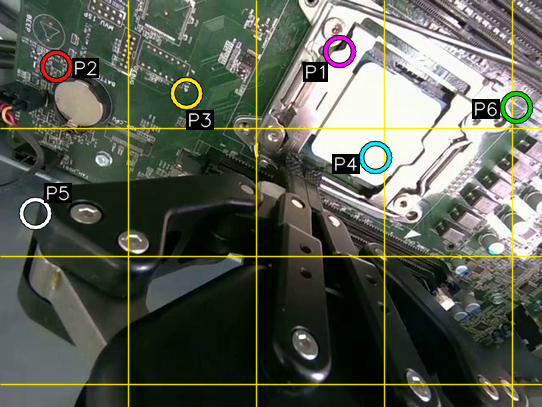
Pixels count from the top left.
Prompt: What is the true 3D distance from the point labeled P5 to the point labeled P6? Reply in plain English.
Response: Estimated: 8.1 inches.

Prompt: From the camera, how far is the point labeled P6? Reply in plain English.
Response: Somewhere near 5.4 inches.

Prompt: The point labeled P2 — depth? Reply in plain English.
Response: Roughly 5.4 inches.

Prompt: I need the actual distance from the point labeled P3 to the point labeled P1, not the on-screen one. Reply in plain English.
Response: The distance is about 2.5 inches.

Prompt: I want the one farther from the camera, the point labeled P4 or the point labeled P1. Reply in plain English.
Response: The point labeled P4 lies farther out.

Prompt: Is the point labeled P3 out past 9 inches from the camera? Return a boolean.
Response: false

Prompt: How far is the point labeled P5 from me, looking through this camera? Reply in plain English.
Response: 5.6 inches or so.

